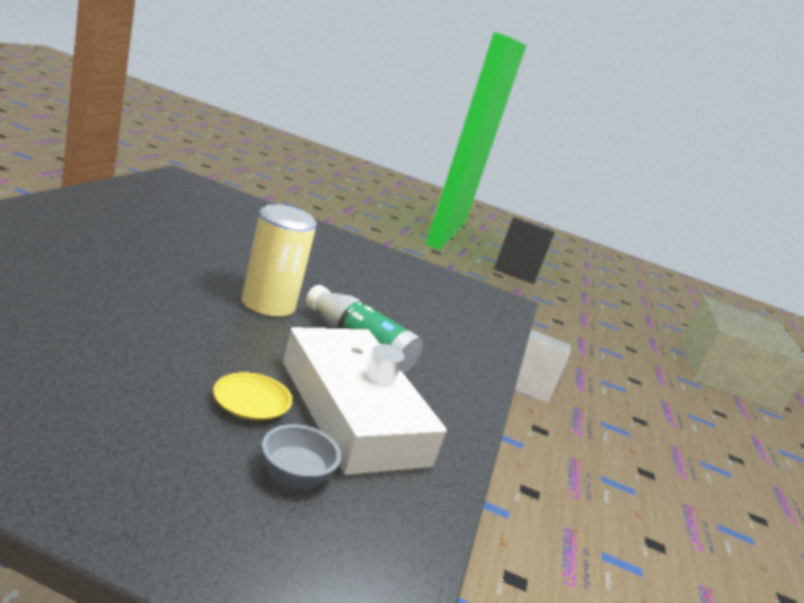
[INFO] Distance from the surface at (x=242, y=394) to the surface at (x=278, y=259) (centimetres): 18.9 cm
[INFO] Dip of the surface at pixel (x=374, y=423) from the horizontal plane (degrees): 0 deg
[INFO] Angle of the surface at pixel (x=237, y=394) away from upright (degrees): 89 deg
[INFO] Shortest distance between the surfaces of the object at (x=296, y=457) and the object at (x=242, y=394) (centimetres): 2.8 cm
